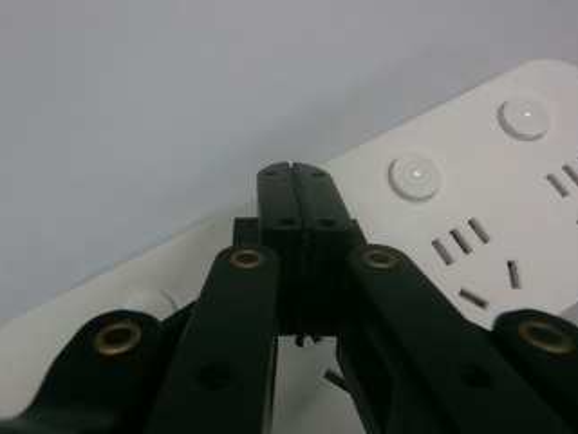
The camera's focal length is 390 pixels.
- In a NumPy image array indexed as img[row, col] with row 0 at the top, is the row index of the power strip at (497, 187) smaller than that of the round button at (524, 116)?
- No
- Is a small rightward camera yaw a good way to centre the power strip?
- Yes
